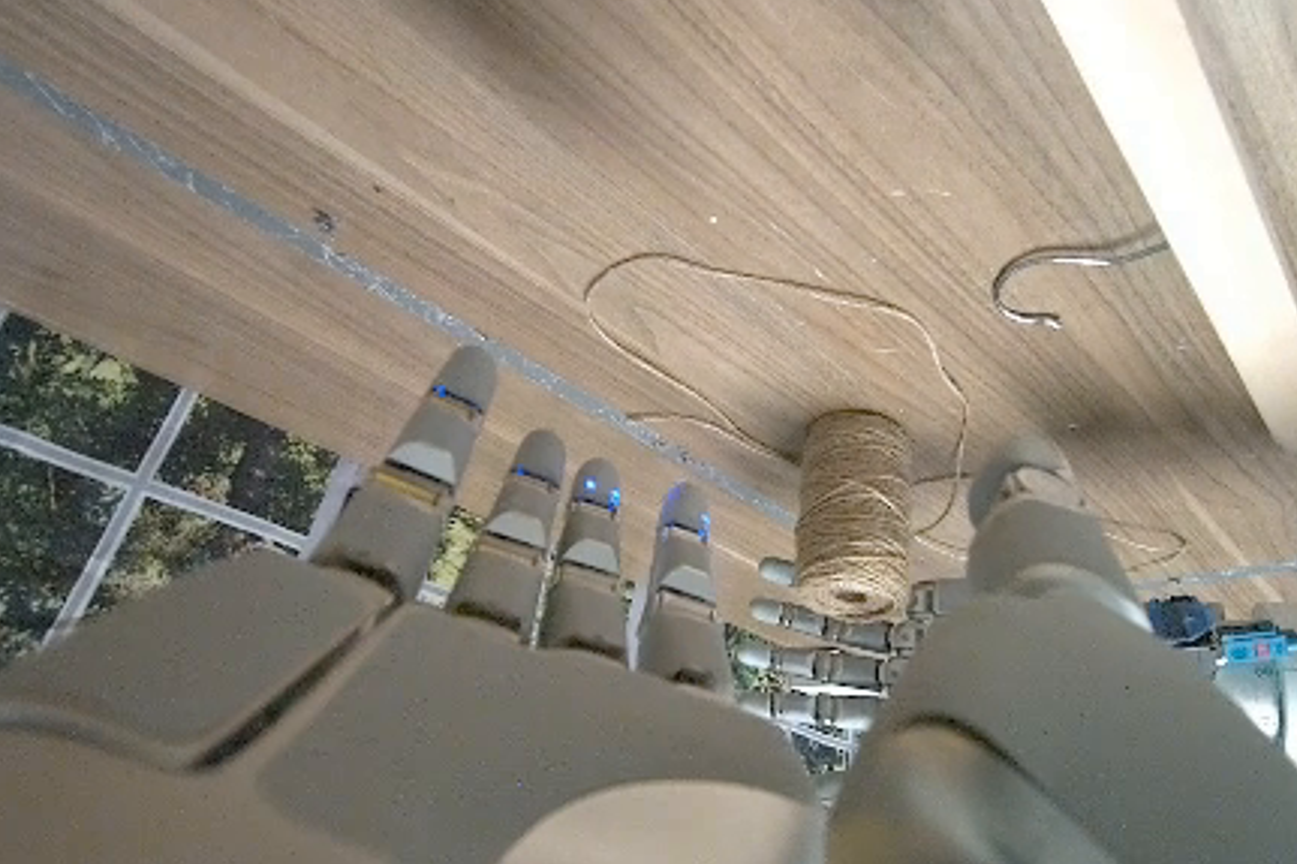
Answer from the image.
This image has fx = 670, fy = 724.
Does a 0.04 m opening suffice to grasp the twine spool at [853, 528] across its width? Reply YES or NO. NO
